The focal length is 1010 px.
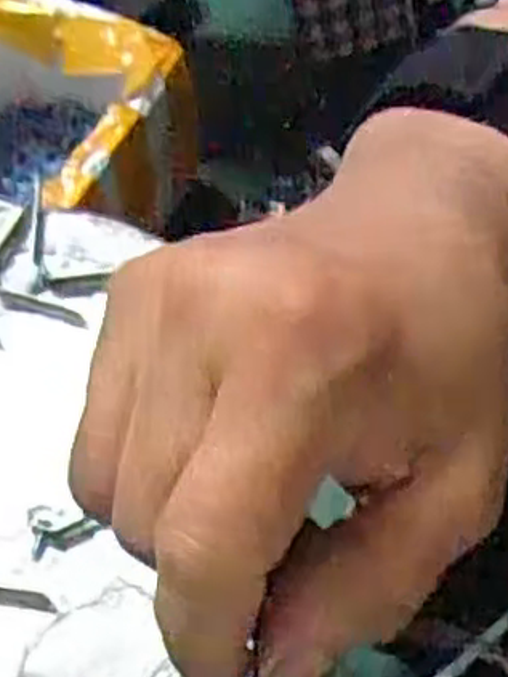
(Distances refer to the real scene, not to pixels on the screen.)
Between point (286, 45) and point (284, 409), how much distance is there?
826 mm

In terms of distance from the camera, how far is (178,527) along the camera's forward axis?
16.7 centimetres

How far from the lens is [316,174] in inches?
30.71

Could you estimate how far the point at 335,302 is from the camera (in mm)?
170

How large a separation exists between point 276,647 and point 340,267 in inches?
2.76

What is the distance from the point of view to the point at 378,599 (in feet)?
0.609

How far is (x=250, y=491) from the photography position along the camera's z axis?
16.4cm

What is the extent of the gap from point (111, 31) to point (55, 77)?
2.40 inches

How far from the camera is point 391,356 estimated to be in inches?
6.80

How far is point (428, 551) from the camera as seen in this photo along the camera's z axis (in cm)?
18.5

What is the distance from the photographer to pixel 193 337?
0.177m

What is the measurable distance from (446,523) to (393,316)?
4.0cm

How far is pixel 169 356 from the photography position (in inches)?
7.09

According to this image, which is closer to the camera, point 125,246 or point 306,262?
point 306,262

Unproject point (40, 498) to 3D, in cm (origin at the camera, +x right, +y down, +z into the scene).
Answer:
(-8.6, 6.5, 40.3)

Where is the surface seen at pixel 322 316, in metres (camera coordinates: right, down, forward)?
(0.011, -0.003, 0.168)

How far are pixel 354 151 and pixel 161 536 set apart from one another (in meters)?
0.113

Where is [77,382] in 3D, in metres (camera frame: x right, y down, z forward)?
(-0.076, 0.019, 0.434)

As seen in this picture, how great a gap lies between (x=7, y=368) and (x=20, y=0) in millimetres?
398
